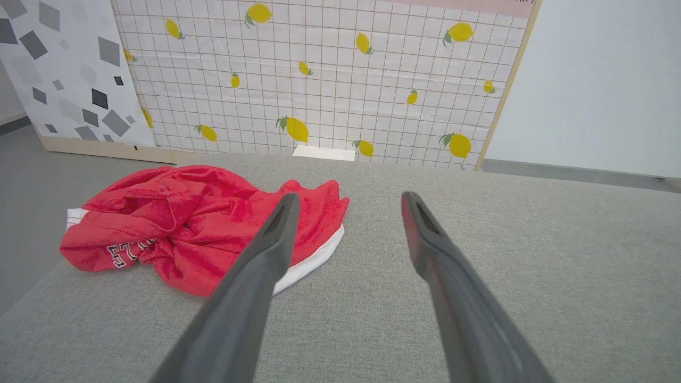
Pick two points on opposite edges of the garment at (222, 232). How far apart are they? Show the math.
True size ≈ 26.7 cm
Edge pixels: (68, 215), (336, 246)
Size in pixels = √((336 - 68)² + (246 - 215)²) = 270 px
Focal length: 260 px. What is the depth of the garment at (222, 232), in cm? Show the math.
Distance = focal length · true size / size in pixels = 260 · 26.7 / 270 = 25.7 cm
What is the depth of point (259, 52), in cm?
82.9
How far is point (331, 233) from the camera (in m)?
0.275
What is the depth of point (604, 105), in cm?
97.6
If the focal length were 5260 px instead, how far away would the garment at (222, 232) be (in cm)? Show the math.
Distance = focal length · true size / size in pixels = 5260 · 26.7 / 270 = 520.2 cm
